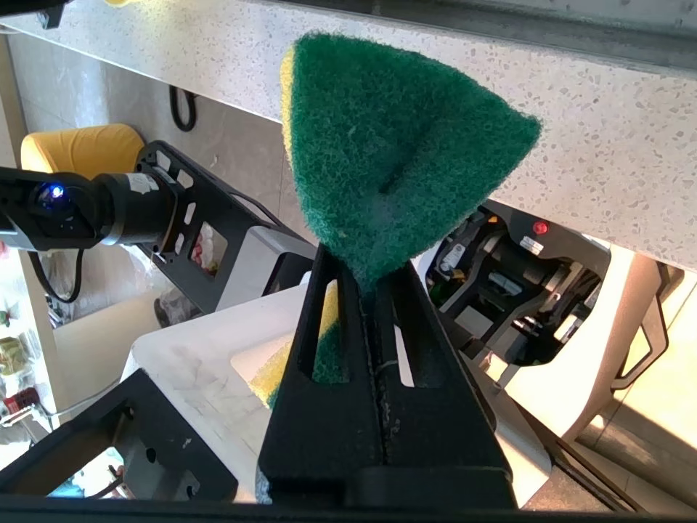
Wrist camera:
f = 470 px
Where along the depth axis is the spot at 268,34, counting from the camera in centimeters? Tell me briefly.
About 41.4 centimetres.
Quick one: depth of the spot at 669,149 in centimeters? Tell me briefly.
Roughly 27.1 centimetres.
Need depth of the spot at 679,216 from the camera. Answer in centimeters. Answer in a sentence.
The camera is 27.8 centimetres from the spot at 679,216.
How far away from the viewer does the spot at 670,458 sit in centimeters? Tell me briefly.
117.5 centimetres.
Along the viewing direction, how far away is the spot at 562,291 in centimeters? Tell me briefly.
Close to 105.3 centimetres.
what depth is the spot at 605,258 at
Answer in centimeters. Tell me briefly.
Around 90.3 centimetres.
